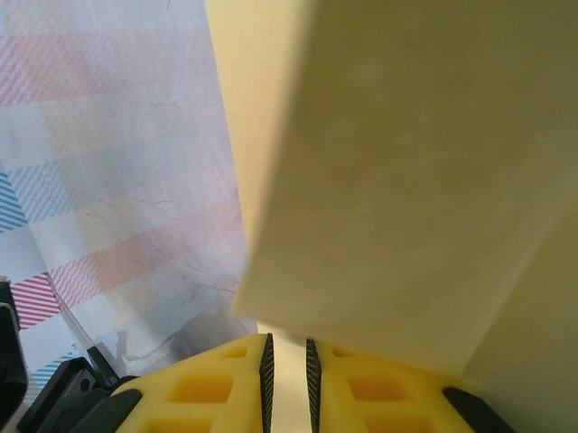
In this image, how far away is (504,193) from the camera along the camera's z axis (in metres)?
0.045

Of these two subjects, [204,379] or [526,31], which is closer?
[526,31]

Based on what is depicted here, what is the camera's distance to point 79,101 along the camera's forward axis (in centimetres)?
15.5

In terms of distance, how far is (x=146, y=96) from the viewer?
11.0 centimetres

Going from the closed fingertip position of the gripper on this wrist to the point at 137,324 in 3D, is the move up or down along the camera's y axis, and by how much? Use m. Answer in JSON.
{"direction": "down", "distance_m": 0.034}

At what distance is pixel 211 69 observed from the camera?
8.2 cm

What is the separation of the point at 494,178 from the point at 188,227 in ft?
0.323

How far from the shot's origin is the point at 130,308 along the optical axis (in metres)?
0.228

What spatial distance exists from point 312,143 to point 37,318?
0.694m

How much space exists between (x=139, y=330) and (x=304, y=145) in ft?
0.706

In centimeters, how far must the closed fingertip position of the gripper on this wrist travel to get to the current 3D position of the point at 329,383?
3.0

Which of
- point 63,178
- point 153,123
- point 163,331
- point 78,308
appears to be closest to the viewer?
point 153,123

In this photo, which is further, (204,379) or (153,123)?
(153,123)

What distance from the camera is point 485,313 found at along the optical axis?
0.053 meters

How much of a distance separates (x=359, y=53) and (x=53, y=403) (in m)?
0.176

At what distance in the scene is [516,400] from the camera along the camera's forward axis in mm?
57

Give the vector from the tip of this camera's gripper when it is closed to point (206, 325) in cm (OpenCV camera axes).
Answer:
(-3.3, 0.9, 5.1)

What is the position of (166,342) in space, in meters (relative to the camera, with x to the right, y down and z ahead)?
(-0.066, 0.069, 0.196)

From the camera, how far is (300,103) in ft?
0.202

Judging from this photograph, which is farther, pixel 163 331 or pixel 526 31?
pixel 163 331

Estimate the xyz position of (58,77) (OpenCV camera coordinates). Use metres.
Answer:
(-0.106, -0.066, 0.165)

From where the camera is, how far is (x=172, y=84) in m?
0.097

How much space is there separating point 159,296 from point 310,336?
11.6 centimetres

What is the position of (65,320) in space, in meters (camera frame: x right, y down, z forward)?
(-0.367, 0.172, 0.589)

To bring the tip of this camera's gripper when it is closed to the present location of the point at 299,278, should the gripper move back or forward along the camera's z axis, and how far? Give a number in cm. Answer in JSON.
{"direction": "back", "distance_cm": 1.7}

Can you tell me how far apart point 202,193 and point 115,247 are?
4.79 inches

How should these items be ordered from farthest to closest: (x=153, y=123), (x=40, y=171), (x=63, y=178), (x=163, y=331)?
(x=40, y=171) → (x=63, y=178) → (x=163, y=331) → (x=153, y=123)
